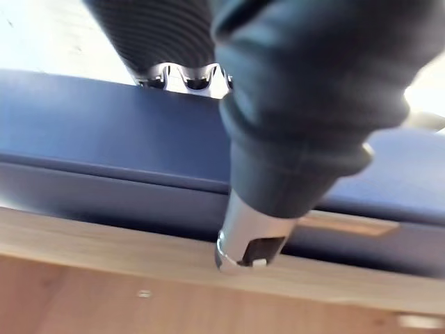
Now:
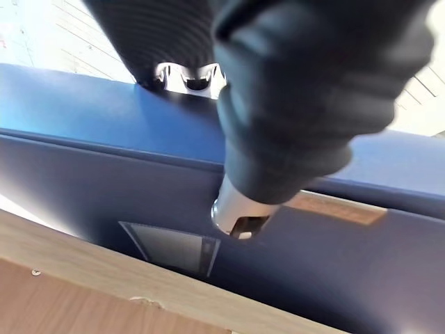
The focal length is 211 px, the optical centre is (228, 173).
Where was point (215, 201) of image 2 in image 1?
moved
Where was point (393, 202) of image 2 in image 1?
moved
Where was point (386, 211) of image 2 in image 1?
moved
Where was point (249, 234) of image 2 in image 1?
on the gripper
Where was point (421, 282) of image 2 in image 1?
out of view
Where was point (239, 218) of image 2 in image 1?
on the gripper
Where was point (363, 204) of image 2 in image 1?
moved
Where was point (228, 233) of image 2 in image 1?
on the gripper
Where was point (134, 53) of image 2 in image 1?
on the gripper
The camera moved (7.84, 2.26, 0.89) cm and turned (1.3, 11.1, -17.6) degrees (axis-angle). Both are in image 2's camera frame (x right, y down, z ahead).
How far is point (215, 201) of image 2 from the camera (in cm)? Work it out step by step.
Same point in image 1: it moved, so can't triangulate
Depth by eye ~ 9.2 cm
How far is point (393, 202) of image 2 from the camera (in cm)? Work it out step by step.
Same point in image 1: it moved, so can't triangulate
Depth by eye ~ 8.4 cm
